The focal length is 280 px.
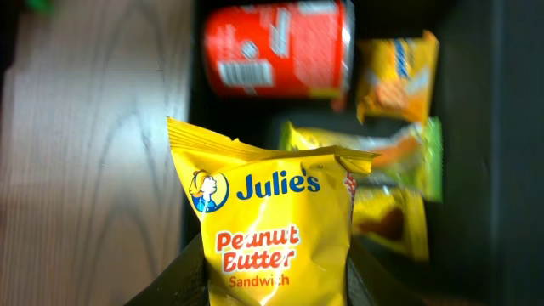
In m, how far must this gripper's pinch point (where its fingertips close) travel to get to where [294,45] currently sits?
0.137

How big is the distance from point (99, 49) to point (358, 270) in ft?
1.070

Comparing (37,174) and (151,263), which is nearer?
(151,263)

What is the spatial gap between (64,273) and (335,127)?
30.8 cm

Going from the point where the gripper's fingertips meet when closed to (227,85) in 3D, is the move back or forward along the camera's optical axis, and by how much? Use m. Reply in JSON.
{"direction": "forward", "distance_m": 0.104}

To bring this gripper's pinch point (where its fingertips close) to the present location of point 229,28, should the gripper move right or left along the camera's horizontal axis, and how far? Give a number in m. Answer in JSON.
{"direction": "left", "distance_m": 0.027}

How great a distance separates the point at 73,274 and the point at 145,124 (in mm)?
172

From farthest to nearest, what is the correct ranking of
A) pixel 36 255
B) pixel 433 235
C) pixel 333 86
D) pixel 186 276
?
pixel 36 255, pixel 433 235, pixel 333 86, pixel 186 276

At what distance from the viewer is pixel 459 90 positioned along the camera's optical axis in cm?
18.6

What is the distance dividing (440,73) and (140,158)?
0.274 m

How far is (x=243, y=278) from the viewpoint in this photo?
72 millimetres

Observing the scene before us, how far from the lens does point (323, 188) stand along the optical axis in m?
0.075

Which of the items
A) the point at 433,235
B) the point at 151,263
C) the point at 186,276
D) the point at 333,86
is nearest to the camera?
the point at 186,276

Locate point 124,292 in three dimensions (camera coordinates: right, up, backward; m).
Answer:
(-0.143, -0.139, -0.270)

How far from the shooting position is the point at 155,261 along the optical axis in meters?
0.266

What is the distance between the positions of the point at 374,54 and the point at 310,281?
188 millimetres

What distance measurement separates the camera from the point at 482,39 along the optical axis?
16.6 cm

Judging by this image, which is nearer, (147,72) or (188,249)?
(188,249)

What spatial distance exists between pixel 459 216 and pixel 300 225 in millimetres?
167

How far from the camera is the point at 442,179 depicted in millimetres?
202

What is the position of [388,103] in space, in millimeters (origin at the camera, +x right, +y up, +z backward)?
(89, 36, -206)

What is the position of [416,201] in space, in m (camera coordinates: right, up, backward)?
(0.111, -0.037, -0.206)

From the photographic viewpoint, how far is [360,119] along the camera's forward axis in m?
0.222

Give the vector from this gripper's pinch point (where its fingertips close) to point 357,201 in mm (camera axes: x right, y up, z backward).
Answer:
(66, -2, -113)

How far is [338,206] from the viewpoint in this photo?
7.6cm

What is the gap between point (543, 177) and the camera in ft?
0.505

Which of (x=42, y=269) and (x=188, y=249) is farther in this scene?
(x=42, y=269)
